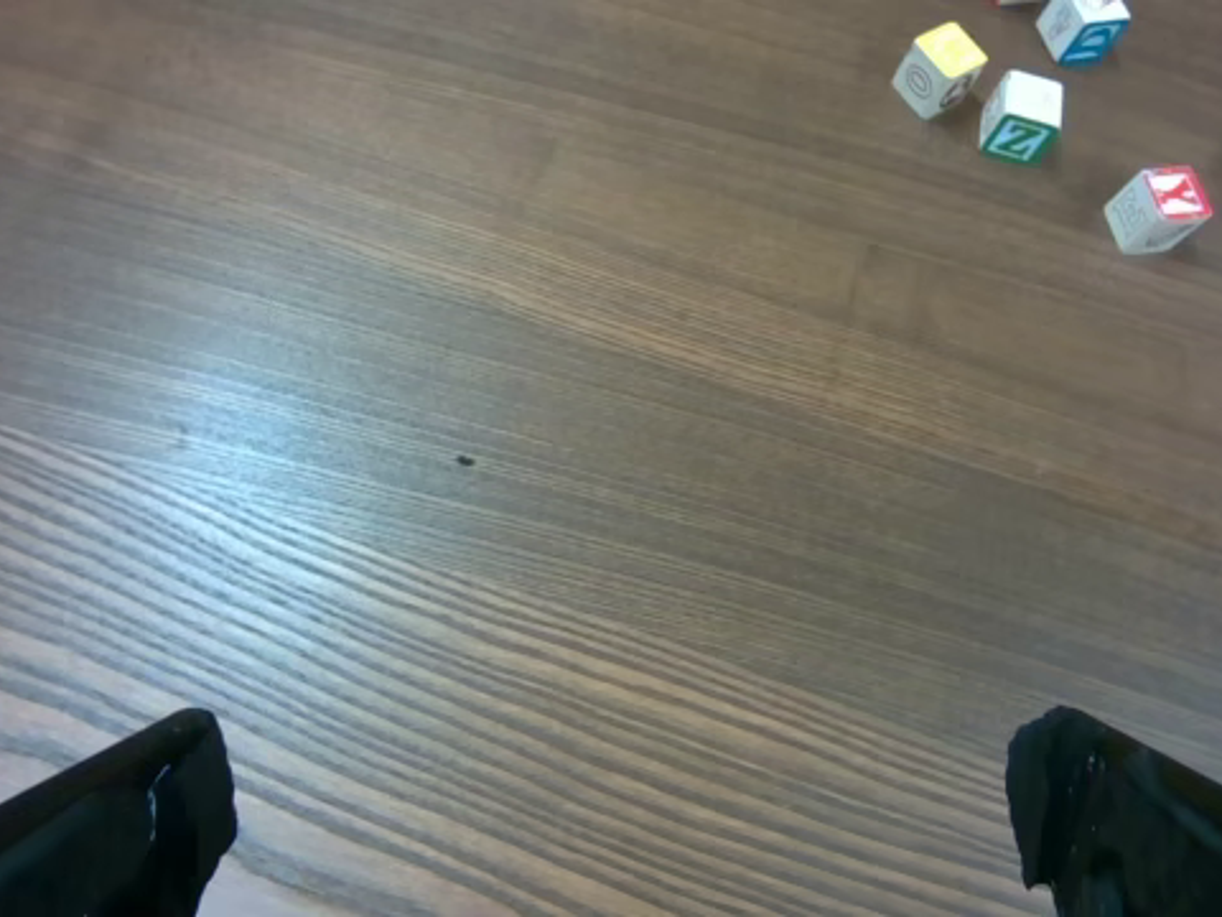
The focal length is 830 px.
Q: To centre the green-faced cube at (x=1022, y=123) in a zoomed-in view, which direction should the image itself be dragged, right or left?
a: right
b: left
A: b: left
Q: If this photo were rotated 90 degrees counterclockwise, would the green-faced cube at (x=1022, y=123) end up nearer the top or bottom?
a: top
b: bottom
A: a: top
